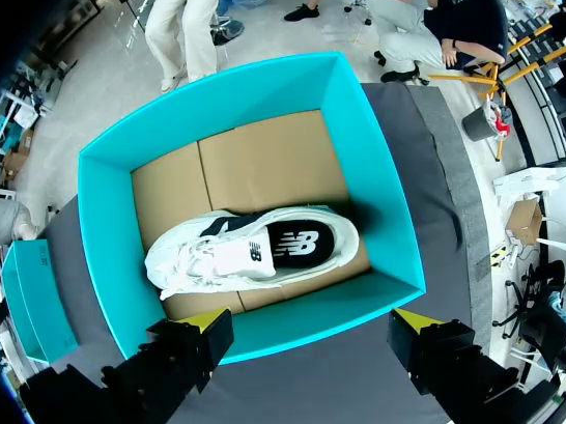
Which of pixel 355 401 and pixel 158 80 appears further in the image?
pixel 158 80

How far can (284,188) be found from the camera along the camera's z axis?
0.33 metres

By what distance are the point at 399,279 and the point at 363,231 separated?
9.9cm

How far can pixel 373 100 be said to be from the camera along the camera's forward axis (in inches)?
13.70

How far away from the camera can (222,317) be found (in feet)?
0.30

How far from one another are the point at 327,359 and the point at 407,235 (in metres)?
0.26

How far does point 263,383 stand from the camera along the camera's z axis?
30.2 centimetres

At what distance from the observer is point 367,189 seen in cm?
26.0

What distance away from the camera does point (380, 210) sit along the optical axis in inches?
9.49

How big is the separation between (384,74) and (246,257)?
1461 mm

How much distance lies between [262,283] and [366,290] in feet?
0.42

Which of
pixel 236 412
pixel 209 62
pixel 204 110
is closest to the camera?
pixel 204 110

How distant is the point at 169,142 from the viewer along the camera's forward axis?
0.30 meters

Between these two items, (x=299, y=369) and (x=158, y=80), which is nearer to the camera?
(x=299, y=369)

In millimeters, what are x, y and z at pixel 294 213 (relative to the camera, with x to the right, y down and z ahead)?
(13, 1, 234)

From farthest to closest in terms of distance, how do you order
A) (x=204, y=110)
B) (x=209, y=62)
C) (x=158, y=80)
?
(x=158, y=80) > (x=209, y=62) > (x=204, y=110)

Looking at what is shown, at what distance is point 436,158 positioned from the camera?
1.115ft

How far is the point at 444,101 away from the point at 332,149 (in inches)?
13.19

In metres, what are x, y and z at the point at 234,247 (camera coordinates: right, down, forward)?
(-0.051, 0.036, 0.224)

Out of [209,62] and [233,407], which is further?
[209,62]

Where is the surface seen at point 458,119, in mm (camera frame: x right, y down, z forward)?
(1308, -768, 1163)

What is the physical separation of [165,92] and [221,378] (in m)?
1.55

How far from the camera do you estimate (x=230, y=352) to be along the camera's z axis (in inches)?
7.36
